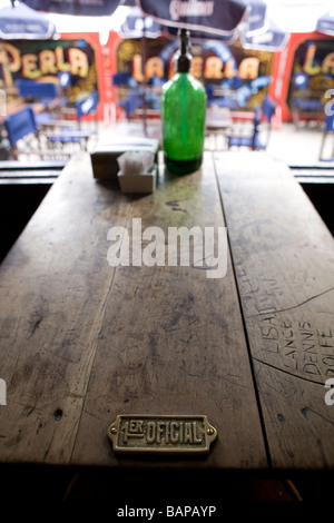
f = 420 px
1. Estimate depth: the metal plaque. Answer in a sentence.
Along the camera's viewing axis, the metal plaque is 44.3 cm out.
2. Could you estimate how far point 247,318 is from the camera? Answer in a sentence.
In camera coordinates, point 247,318 has a depth of 54.5 cm.
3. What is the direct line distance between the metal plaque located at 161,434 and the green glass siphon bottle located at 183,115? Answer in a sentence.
The actual distance between the metal plaque located at 161,434 and the green glass siphon bottle located at 183,115 is close to 65.6 cm.
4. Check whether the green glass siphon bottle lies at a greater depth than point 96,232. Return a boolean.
True
